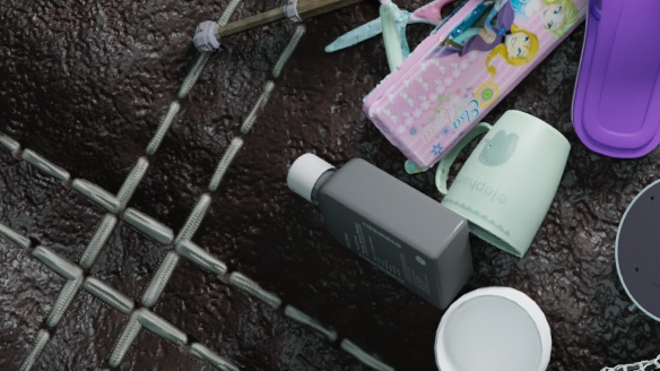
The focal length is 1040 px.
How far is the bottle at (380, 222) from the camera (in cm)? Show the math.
Edge pixels: (293, 160), (470, 276)
True size ≈ 17.8 cm
Size in pixels = √((470 − 293)² + (276 − 160)²) = 212 px
Distance = focal length × true size ÷ size in pixels = 1040 × 17.8 ÷ 212 = 87.3 cm
